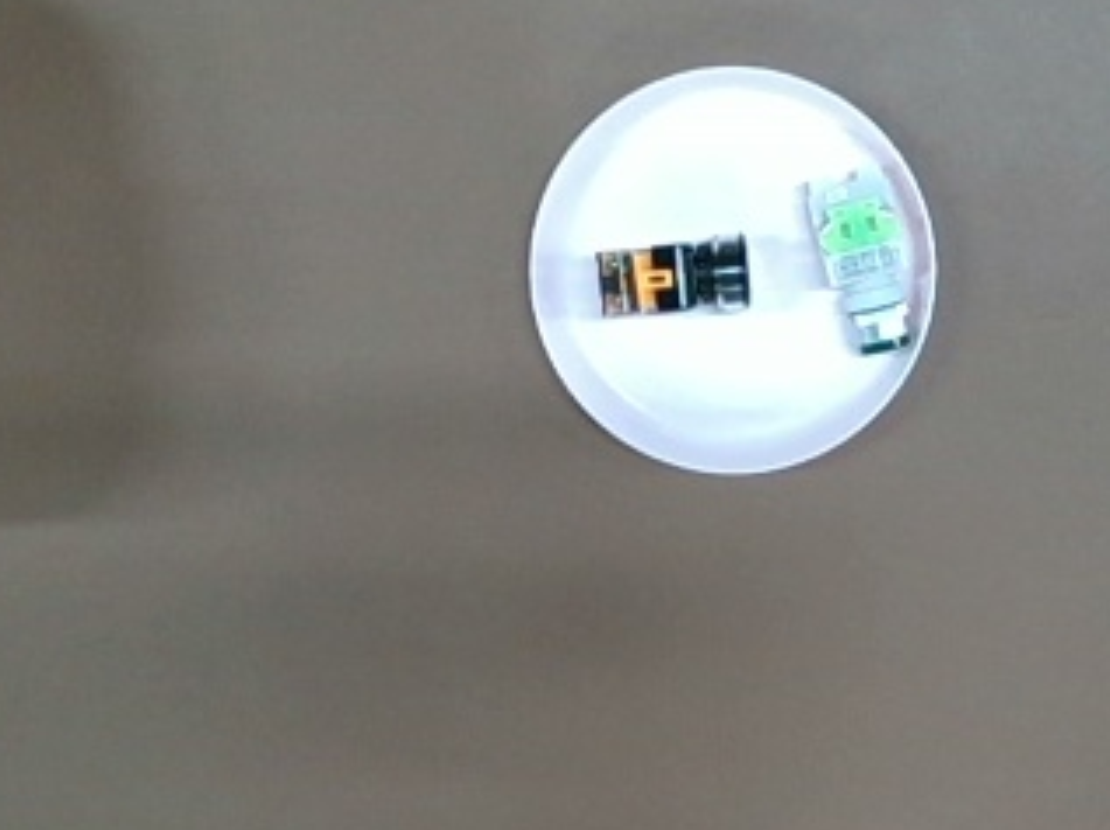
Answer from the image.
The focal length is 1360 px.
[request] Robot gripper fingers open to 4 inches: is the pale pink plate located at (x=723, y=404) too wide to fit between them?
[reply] yes
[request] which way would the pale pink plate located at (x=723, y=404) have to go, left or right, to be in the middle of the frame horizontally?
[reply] left
